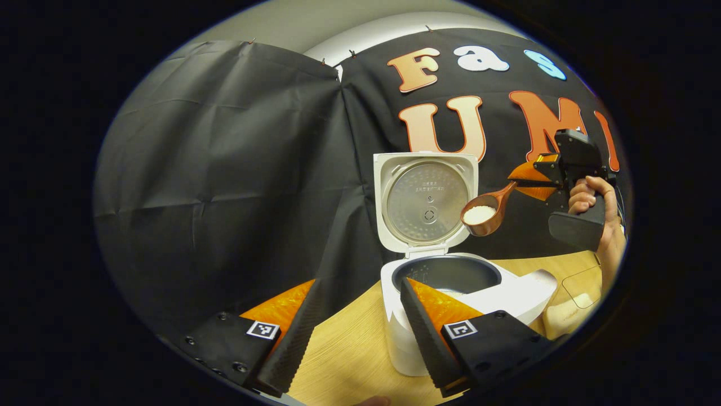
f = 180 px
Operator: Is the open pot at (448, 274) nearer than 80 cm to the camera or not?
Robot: yes
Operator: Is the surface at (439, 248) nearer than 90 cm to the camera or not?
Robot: yes
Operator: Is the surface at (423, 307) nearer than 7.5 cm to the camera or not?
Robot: no
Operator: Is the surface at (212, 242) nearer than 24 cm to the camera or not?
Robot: no
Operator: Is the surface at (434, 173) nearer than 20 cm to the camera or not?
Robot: no
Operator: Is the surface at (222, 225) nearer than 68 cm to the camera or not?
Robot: yes
